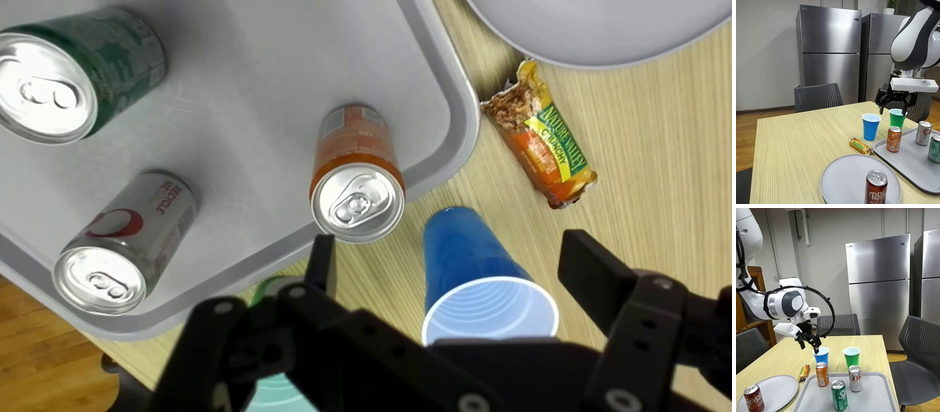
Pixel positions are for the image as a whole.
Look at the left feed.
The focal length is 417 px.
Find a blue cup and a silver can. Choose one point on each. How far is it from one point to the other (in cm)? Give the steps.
Blue cup: at (465, 258), depth ≈ 29.6 cm
Silver can: at (128, 240), depth ≈ 25.9 cm
Difference across the image ≈ 21.9 cm
Depth difference = 29.6 − 25.9 = 3.7 cm
Straight-line distance = √(difference across the image² + depth difference²) = √(21.9² + 3.7²) = 22.2 cm
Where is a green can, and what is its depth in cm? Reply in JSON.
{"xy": [74, 80], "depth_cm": 19.9}
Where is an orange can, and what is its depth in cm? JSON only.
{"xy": [358, 200], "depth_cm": 23.9}
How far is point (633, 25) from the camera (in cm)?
30.0
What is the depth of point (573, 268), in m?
0.148
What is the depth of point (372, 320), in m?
0.093
